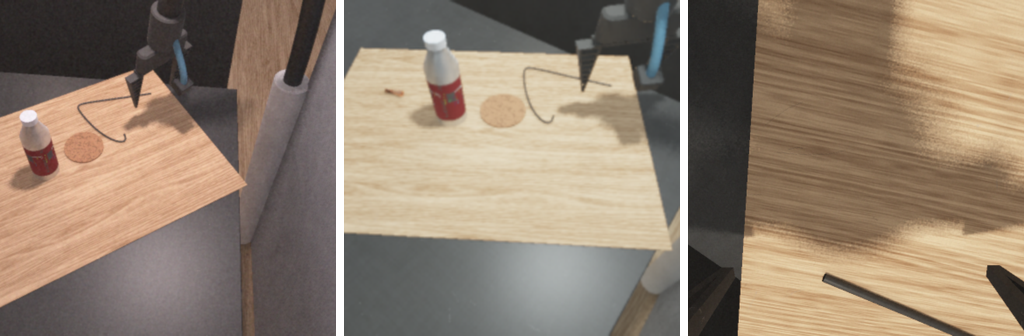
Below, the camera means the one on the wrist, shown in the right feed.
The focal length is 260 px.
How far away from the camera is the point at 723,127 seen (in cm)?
11.3

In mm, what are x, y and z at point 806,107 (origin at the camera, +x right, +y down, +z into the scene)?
(-21, -26, 108)

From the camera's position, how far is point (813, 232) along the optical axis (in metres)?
0.134

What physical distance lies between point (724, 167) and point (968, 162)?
0.114m

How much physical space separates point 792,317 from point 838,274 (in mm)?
47

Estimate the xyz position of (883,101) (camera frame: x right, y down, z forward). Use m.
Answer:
(0.011, -0.027, 0.107)

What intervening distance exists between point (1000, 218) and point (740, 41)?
14.2 centimetres

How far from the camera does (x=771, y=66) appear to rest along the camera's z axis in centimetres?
10.1

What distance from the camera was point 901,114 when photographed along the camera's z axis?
109mm

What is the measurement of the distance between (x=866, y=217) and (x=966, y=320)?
0.098 metres

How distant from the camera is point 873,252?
0.456 feet

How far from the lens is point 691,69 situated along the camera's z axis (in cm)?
10.3

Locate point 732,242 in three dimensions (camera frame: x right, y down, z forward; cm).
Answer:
(-6.8, 4.1, 13.9)

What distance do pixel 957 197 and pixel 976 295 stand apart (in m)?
0.069

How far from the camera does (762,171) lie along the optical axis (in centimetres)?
12.0

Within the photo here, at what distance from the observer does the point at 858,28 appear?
0.096 meters

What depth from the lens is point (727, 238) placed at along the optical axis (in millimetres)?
138
